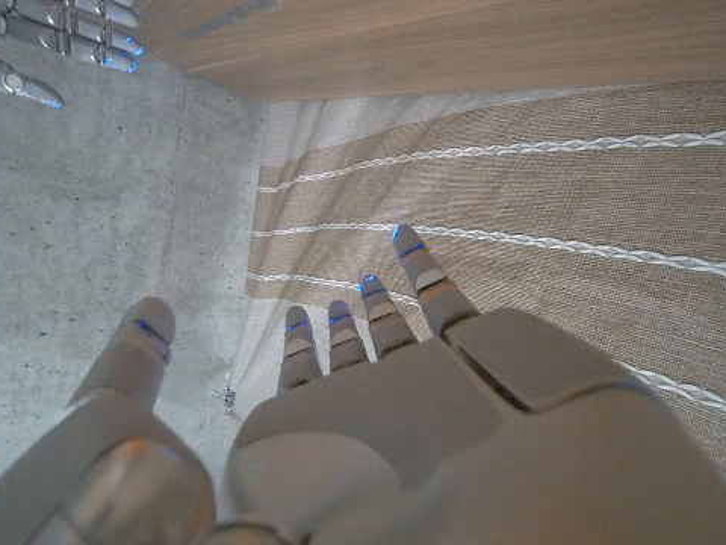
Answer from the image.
<question>I need to know if the spot at (607, 96) is closer than 19 cm to the camera.</question>
<answer>no</answer>
<question>Could you estimate how far the spot at (617, 129) is from the camera?</question>
<answer>38 cm.</answer>
<question>Find out if the spot at (507, 270) is farther than 110 cm from the camera</question>
<answer>no</answer>
<question>The spot at (309, 309) to the spot at (611, 324), how far?</question>
<answer>Around 49 cm.</answer>
<question>Distance of the spot at (617, 351) from the lens?</question>
<answer>Its depth is about 36 cm.</answer>
<question>Kindly provide the distance between the spot at (617, 351) and the spot at (147, 71).</question>
<answer>Roughly 85 cm in a straight line.</answer>
<question>The spot at (147, 71) — depth?</question>
<answer>About 64 cm from the camera.</answer>
<question>which is deeper the spot at (309, 309) or the spot at (611, 324)</question>
<answer>The spot at (309, 309), it's more distant.</answer>
